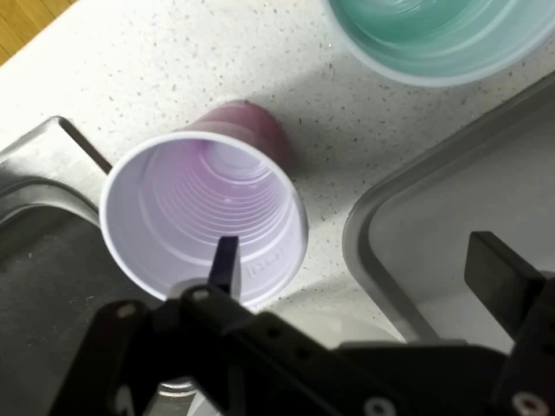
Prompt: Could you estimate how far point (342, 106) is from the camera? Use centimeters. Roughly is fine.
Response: 28 centimeters

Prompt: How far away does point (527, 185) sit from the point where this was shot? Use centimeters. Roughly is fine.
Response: 29 centimeters

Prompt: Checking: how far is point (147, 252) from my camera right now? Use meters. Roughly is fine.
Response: 0.21 meters

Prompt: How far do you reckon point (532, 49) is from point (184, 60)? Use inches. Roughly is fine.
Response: 8 inches

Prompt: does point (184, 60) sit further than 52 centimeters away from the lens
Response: no

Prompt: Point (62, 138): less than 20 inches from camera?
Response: yes

